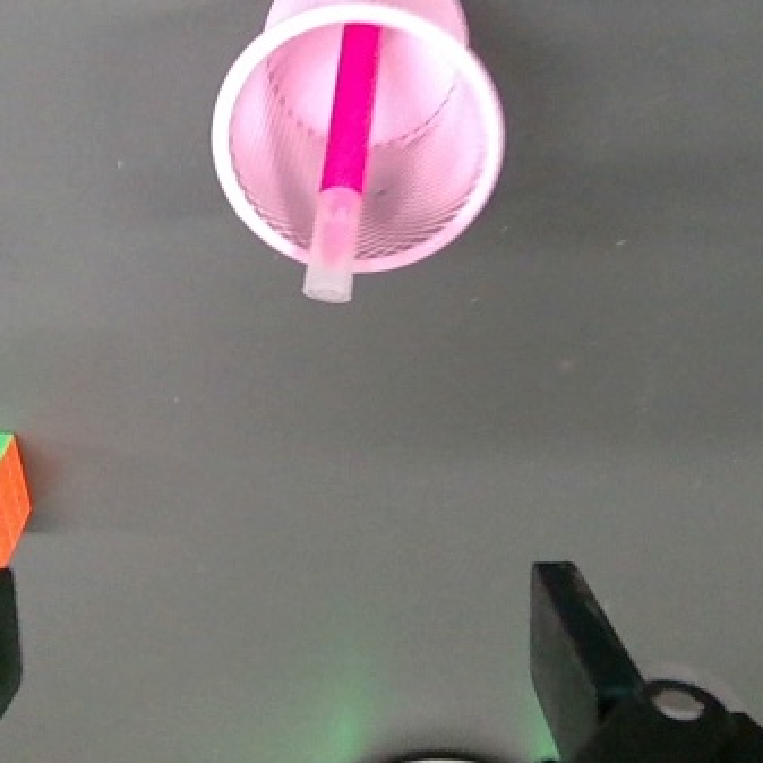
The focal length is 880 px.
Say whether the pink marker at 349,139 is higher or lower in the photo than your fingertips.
higher
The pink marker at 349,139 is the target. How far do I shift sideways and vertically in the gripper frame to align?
right: 1.6 cm, then up: 10.1 cm
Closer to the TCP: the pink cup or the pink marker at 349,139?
pink marker
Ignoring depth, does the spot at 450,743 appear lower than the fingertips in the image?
yes
